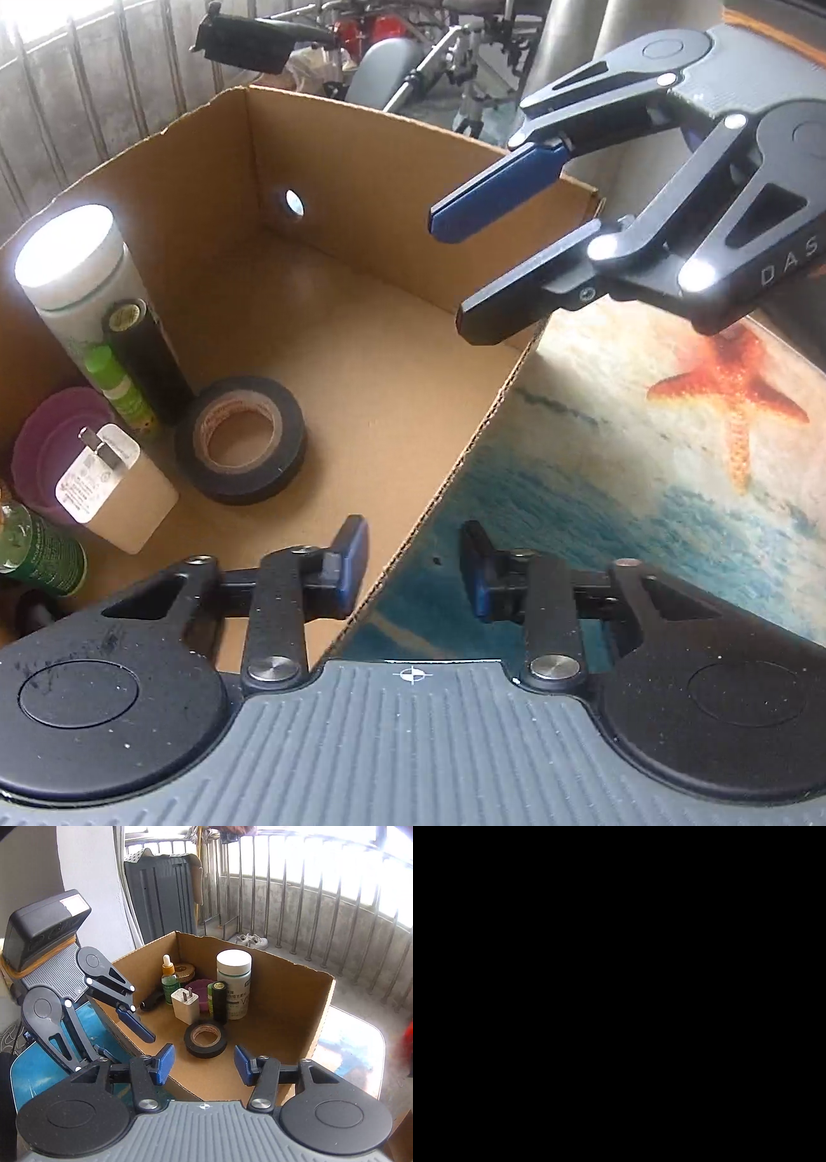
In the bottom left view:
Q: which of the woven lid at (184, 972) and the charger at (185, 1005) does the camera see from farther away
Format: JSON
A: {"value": "woven lid"}
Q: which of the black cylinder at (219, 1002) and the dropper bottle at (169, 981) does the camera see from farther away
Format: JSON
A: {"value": "dropper bottle"}
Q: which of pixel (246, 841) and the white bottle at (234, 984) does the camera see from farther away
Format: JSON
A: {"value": "pixel (246, 841)"}
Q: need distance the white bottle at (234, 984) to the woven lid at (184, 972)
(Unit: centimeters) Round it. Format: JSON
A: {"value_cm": 13}
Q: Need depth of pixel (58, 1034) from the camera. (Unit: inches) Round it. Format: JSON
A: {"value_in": 5}
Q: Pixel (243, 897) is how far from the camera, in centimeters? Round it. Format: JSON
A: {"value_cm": 161}
